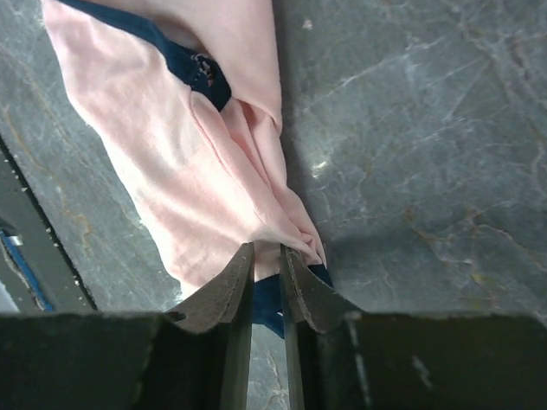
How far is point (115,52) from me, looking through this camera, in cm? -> 13.8 centimeters
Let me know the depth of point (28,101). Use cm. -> 19.5 centimeters
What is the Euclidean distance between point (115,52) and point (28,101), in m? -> 0.096 meters
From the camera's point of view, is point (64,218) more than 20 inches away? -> No
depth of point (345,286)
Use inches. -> 5.9 inches
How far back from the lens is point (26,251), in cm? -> 26.6 centimeters
